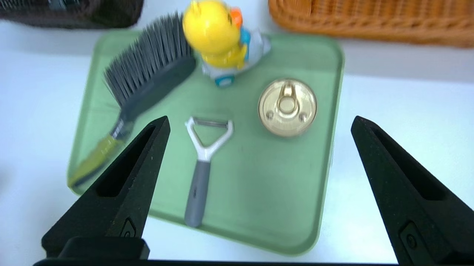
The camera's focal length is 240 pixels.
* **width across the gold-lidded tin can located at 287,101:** 6.5 cm
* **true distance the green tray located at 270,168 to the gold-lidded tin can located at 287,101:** 8.9 cm
